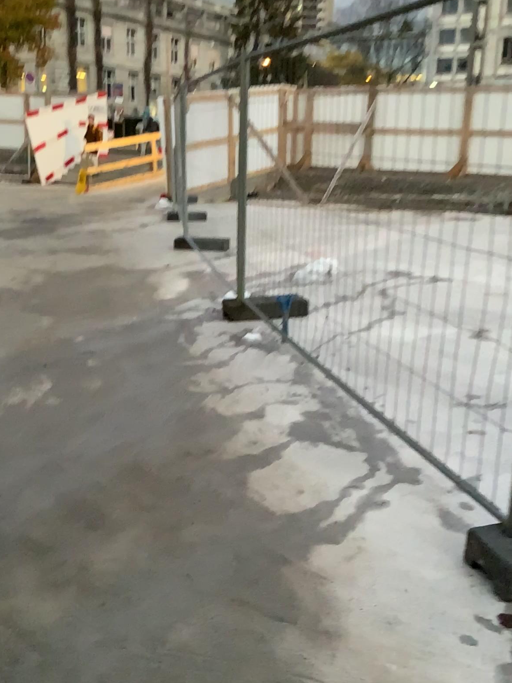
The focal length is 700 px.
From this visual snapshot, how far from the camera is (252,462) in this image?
321cm

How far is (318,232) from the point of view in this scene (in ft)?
13.0

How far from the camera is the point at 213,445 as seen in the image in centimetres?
335

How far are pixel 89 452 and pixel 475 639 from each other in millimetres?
1881

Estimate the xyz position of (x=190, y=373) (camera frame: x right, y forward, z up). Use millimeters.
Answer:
(-402, 4268, -196)

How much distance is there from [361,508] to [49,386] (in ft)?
6.80

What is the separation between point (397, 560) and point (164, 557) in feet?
2.71

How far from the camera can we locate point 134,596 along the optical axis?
2265mm

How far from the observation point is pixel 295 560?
2.48 meters

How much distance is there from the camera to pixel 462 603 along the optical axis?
7.43ft

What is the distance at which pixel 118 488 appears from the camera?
294 centimetres

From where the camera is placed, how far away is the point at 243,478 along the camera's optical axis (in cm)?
306

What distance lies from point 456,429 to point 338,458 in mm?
659

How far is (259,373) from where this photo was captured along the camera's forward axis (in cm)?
427

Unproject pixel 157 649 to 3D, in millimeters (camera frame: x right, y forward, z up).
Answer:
(-287, 2038, -899)

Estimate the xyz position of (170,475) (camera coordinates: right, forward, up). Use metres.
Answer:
(-0.38, 3.07, -0.59)
